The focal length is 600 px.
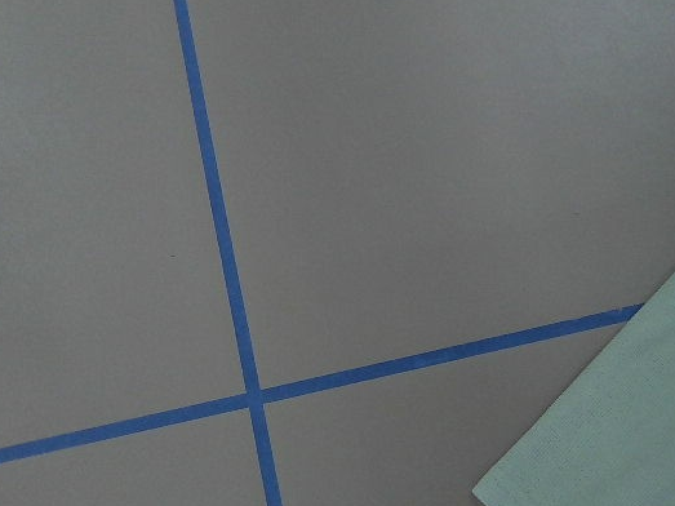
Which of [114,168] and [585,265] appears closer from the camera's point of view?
[585,265]

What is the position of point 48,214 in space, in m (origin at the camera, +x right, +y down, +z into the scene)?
(-0.215, -0.028, 0.454)

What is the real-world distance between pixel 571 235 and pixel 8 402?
0.42 metres

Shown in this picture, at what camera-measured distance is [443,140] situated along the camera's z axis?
457mm

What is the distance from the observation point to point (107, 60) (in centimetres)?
48.0

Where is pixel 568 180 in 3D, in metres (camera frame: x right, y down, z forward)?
(0.173, -0.054, 0.446)

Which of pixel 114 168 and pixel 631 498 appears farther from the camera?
pixel 114 168

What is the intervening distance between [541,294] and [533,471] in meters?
0.12

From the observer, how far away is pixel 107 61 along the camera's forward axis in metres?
0.48

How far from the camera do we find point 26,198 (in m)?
0.46

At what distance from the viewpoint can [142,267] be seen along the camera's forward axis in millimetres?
443

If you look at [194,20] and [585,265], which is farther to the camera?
[194,20]

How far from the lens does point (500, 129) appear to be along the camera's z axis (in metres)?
0.46

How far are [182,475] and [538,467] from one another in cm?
24.4

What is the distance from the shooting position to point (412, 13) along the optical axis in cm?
48.0

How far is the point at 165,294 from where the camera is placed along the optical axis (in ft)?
1.44

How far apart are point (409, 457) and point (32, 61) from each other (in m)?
0.42

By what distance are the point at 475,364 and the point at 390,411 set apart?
0.07m

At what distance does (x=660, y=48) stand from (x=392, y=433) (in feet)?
1.18

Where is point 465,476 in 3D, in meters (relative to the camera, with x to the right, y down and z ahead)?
(0.088, 0.154, 0.404)

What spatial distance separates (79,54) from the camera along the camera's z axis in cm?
48.2
